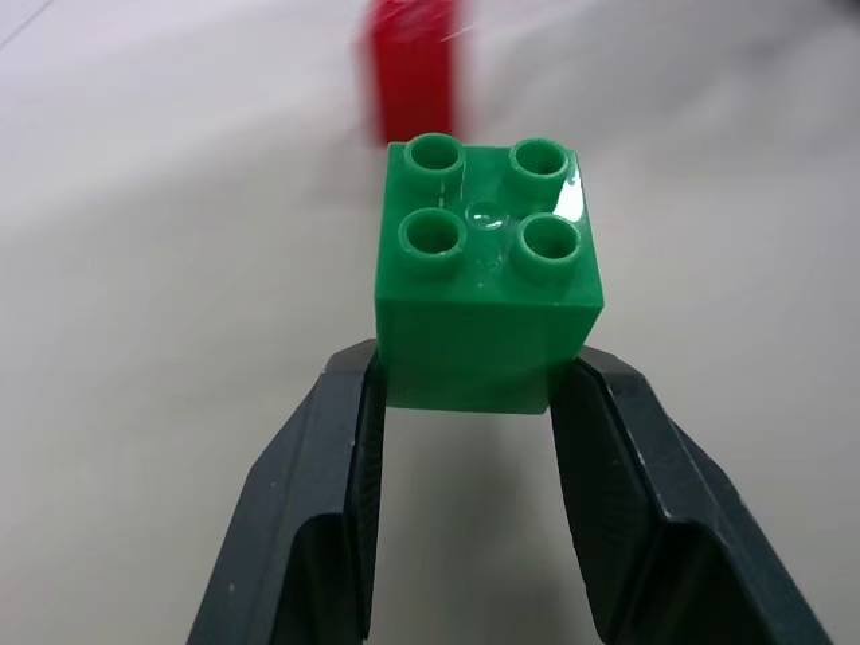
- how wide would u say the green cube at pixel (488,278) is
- 3.3 centimetres.
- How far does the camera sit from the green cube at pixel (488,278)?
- 7.8 centimetres.
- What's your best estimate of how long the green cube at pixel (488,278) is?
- 4.7 centimetres.
